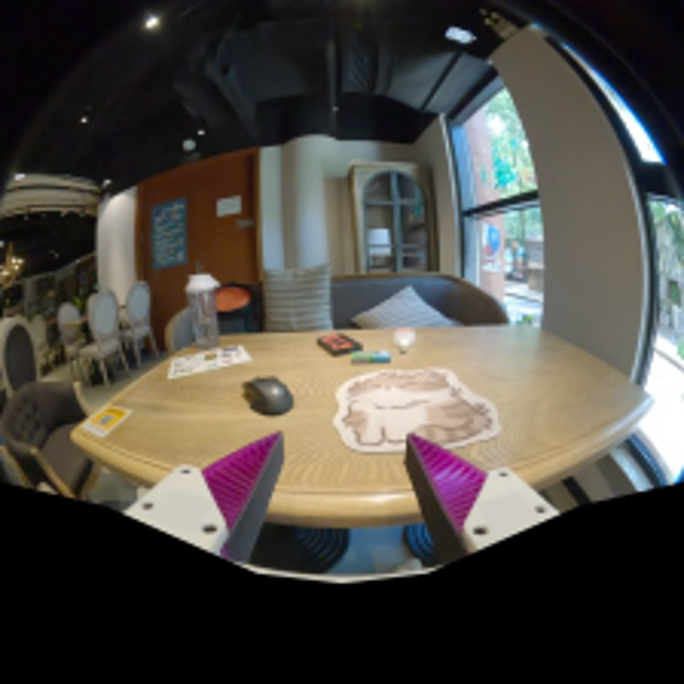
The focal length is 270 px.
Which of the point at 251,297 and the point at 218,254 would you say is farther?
the point at 218,254

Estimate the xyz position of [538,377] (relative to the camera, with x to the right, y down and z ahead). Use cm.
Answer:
(41.1, 7.6, 44.3)

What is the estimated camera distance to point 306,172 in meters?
2.38

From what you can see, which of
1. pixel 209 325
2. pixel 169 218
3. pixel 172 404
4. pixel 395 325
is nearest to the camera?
pixel 172 404

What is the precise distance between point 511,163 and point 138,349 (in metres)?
4.07

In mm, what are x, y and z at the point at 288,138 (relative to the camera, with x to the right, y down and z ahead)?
(-599, -2247, 2288)

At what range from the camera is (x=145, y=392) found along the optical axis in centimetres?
46.8

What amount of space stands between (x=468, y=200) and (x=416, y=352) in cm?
208.0

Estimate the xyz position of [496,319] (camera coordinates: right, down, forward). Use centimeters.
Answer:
(84.2, -12.0, 128.9)

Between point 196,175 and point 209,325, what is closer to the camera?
point 209,325

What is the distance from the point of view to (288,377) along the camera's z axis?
542 millimetres

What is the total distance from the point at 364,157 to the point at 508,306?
2221 mm

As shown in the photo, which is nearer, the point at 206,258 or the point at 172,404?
the point at 172,404

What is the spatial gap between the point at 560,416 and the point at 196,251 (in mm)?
3389

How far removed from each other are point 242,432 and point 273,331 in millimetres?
1301

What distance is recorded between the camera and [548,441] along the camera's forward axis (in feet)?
0.86

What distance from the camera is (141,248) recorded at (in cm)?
255.4

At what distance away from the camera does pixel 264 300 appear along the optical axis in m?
1.65

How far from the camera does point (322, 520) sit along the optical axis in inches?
8.72

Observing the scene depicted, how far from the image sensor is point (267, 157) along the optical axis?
2.37 meters

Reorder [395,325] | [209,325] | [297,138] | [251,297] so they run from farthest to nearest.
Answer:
[297,138]
[251,297]
[395,325]
[209,325]

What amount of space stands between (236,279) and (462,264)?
242.1 centimetres

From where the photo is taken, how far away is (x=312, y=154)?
2.32 metres
